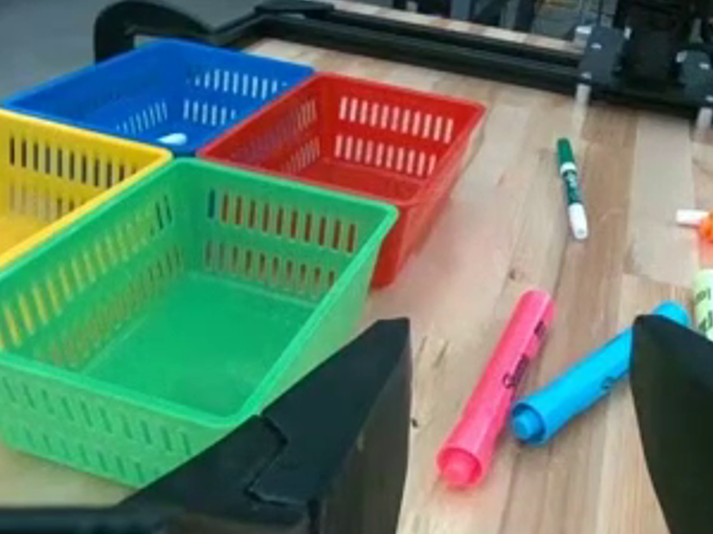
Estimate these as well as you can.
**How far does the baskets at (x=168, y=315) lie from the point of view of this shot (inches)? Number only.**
14.3

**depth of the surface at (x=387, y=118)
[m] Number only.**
0.489

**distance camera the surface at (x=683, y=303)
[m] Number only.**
0.395

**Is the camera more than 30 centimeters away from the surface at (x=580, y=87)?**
yes

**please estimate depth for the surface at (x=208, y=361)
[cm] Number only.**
33.9

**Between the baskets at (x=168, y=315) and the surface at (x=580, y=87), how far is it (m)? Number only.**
0.443

